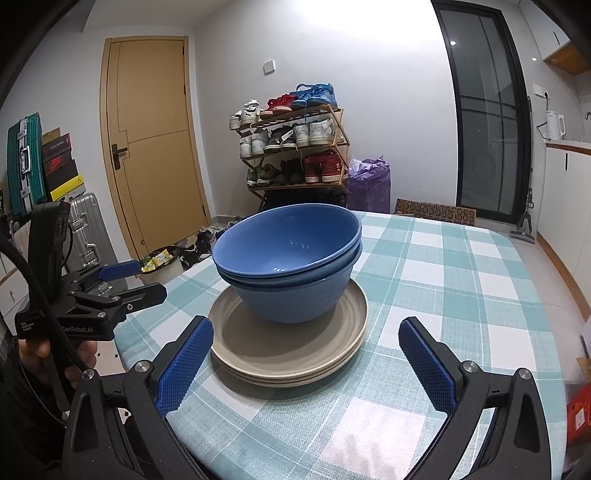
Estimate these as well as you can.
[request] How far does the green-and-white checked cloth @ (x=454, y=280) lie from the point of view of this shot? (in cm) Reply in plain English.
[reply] The green-and-white checked cloth @ (x=454, y=280) lies at roughly 32.6 cm from the camera.
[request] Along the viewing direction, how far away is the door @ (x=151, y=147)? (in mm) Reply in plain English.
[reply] The distance from the camera to the door @ (x=151, y=147) is 1461 mm.
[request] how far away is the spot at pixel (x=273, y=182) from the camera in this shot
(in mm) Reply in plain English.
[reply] From where the picture was taken, the spot at pixel (x=273, y=182) is about 1370 mm away.
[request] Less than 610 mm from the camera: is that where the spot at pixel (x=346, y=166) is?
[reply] No
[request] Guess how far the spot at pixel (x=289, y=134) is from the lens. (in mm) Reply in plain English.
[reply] Measured from the camera, the spot at pixel (x=289, y=134) is 1104 mm away.
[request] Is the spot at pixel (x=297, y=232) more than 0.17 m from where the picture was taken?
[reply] Yes
